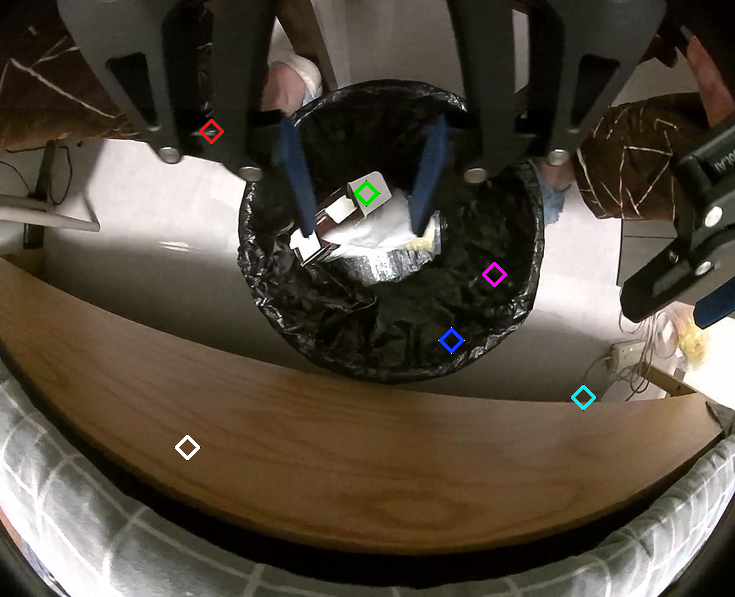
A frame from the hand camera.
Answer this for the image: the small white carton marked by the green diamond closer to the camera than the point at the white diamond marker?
No

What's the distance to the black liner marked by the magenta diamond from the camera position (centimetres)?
27.9 cm

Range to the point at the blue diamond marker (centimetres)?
27.1 cm

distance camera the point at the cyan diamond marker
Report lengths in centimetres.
52.8 cm

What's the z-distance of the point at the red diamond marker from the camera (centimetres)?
6.2 cm

